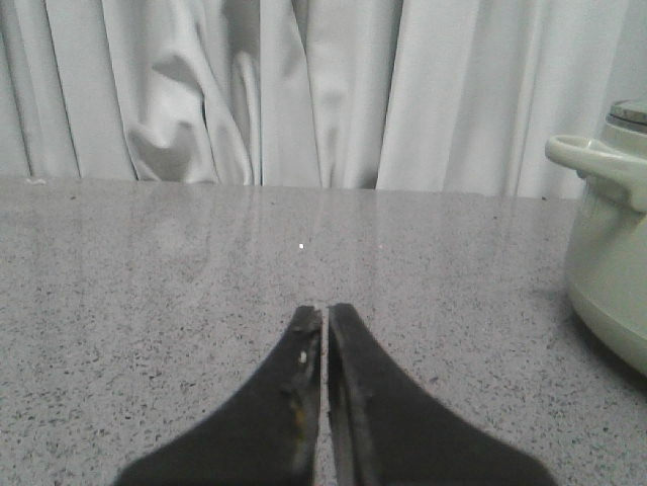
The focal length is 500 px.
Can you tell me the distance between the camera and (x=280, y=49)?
0.579 metres

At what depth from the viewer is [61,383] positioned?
0.853 ft

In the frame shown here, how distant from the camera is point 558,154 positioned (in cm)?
26.8

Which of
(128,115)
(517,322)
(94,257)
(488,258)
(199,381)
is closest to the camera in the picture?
(199,381)

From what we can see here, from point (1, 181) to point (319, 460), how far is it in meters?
0.567

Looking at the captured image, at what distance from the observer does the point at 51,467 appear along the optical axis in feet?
0.686

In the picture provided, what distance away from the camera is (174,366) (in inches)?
10.91

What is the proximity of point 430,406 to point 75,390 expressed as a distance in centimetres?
24.0

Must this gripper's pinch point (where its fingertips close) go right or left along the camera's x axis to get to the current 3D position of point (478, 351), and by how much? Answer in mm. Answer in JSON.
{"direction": "right", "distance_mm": 94}

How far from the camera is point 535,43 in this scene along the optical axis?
1.984ft

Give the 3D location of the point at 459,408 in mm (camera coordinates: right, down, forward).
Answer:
(68, 94, 254)

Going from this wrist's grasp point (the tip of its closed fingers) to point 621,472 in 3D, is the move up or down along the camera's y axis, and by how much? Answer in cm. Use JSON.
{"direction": "down", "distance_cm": 7.6}

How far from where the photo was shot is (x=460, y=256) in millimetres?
449

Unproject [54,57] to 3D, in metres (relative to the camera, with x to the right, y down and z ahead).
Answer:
(-0.318, -0.194, 0.592)

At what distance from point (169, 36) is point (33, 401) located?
490 millimetres

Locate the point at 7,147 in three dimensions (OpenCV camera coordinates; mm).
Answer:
(-397, -94, 631)

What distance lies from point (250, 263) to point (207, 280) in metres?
0.045

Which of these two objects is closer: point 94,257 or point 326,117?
point 94,257

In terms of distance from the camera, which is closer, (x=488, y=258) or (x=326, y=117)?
(x=488, y=258)

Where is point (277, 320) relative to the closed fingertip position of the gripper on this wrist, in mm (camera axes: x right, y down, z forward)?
(-30, 31, 212)

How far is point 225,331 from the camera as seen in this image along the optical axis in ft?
1.027

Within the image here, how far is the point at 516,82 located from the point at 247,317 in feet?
1.538

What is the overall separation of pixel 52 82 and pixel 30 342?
1.373 feet

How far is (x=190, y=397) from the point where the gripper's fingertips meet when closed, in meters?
0.162

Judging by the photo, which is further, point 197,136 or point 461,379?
point 197,136

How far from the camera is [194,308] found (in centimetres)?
33.9

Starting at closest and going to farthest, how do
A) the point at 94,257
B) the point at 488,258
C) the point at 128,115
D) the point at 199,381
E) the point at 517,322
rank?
the point at 199,381
the point at 517,322
the point at 94,257
the point at 488,258
the point at 128,115
